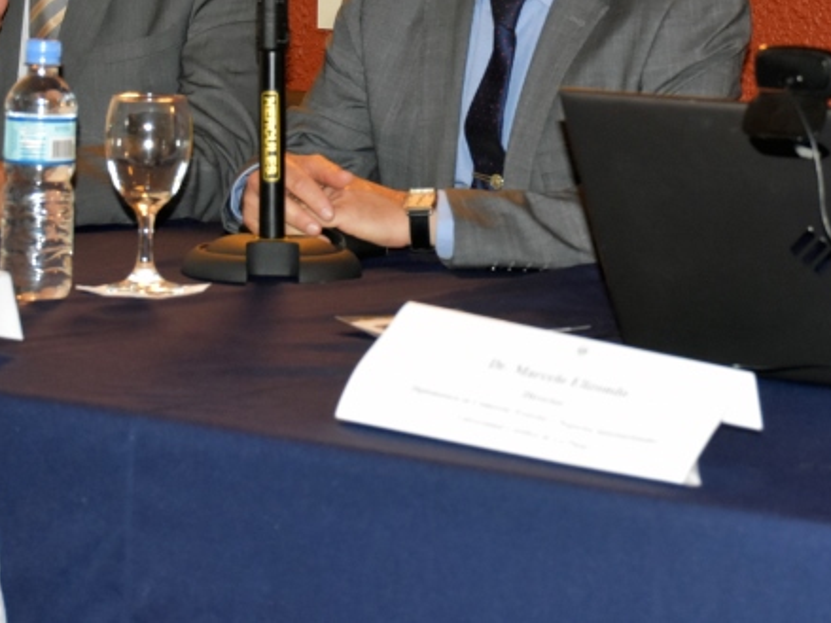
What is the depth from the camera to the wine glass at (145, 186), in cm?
239.3
